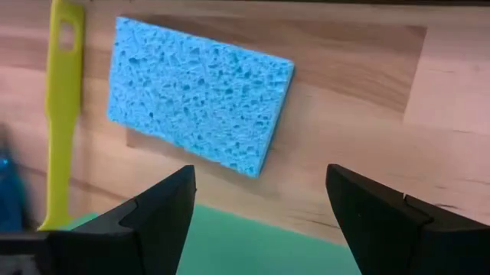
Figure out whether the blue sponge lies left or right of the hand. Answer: left
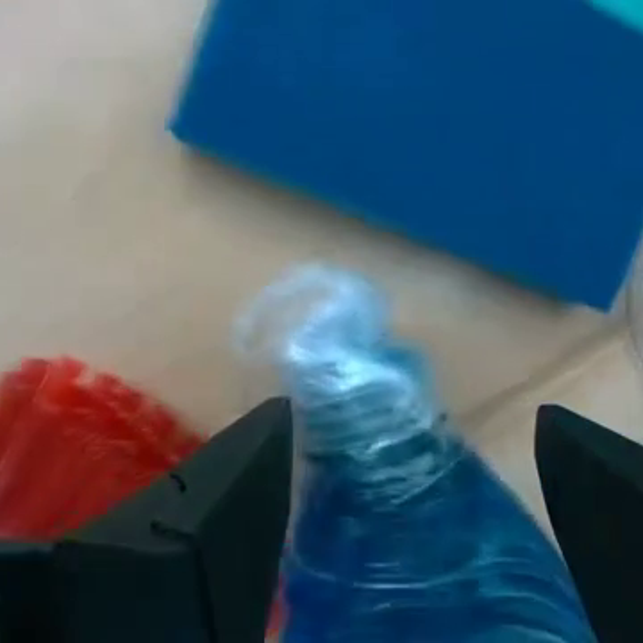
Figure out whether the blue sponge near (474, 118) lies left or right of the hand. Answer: right
